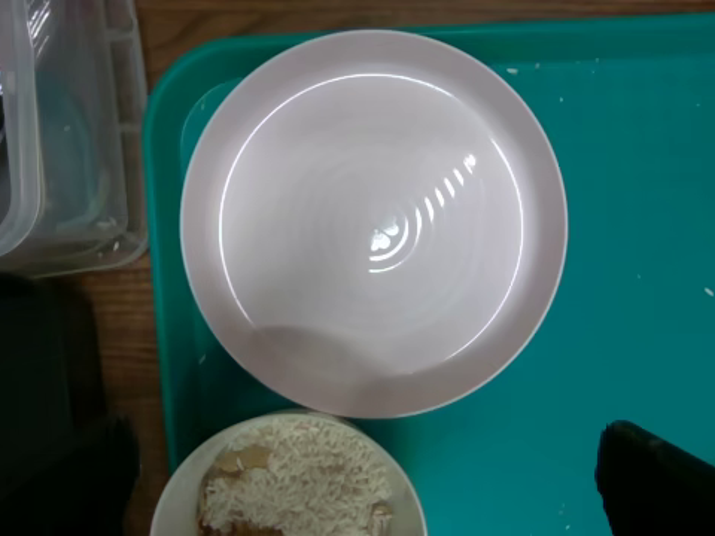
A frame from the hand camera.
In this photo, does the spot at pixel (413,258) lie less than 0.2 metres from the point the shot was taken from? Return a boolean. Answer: False
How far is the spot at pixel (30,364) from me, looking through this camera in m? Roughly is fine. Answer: Around 0.24 metres.
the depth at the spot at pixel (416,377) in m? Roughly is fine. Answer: 0.25 metres from the camera.
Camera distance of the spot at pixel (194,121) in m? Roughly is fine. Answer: Around 0.25 metres.
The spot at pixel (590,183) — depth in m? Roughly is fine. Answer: 0.26 metres.
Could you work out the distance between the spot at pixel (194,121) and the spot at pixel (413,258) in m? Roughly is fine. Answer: They're about 0.13 metres apart.
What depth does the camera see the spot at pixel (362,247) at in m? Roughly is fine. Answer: Its depth is about 0.25 metres.
